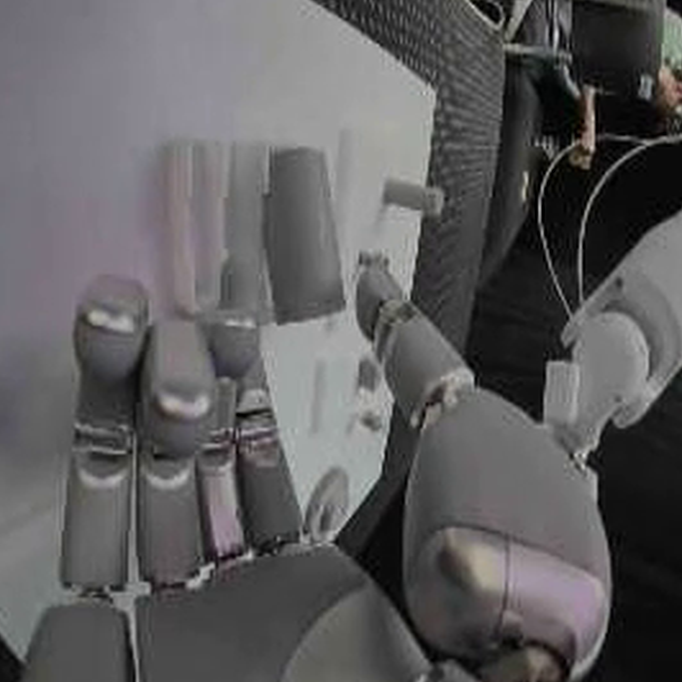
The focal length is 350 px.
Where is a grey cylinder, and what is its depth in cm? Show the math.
Position in the image: (303, 247)
Edges: (264, 238), (335, 229)
Span in pixels = sqrt((335 - 264)^2 + (238 - 229)^2) = 72 px
Actual span: about 3.1 cm
Distance from the camera = focal length * actual span / span in pixels = 350 * 3.1 / 72 = 15.1 cm
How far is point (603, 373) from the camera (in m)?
0.245
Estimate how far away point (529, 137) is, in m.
1.196
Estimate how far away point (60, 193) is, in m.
0.088
